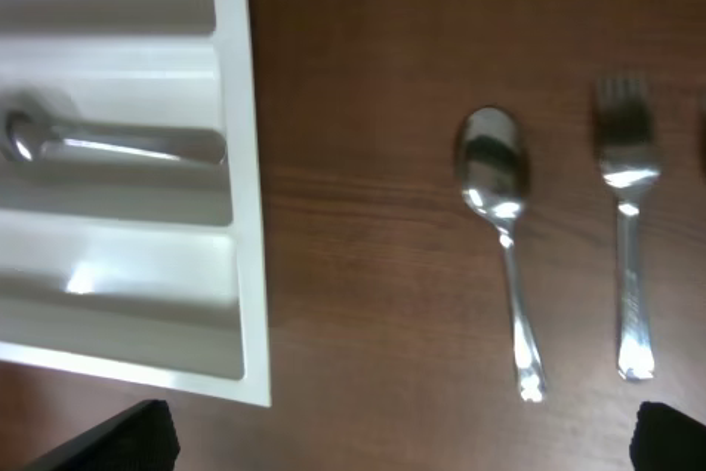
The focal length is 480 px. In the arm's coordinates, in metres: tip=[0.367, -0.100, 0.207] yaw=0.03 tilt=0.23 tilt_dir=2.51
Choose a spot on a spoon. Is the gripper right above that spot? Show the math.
Spoon: pixel (489, 156)
Spot straight below the gripper: (463, 208)
Error right in the picture: about 0.014 m
Error up in the picture: about 0.033 m
Picture right, in the arm's axes = (cos(yaw), sin(yaw)) = (cos(0.03), sin(0.03)) = (1.000, 0.030)
Picture up, in the arm's axes = (-sin(yaw), cos(yaw)) = (-0.030, 1.000)
Move = error right * picture right + error up * picture up = 0.014 * (1.000, 0.030) + 0.033 * (-0.030, 1.000) = (0.013, 0.033) m
Goal = tip + move = (0.367, -0.100) + (0.013, 0.033) = (0.380, -0.067) m
Length of the move = sqrt(0.013^2 + 0.033^2) = 0.035 m
Lined up (within 0.02 m)? 0.035 >= 0.02, so no
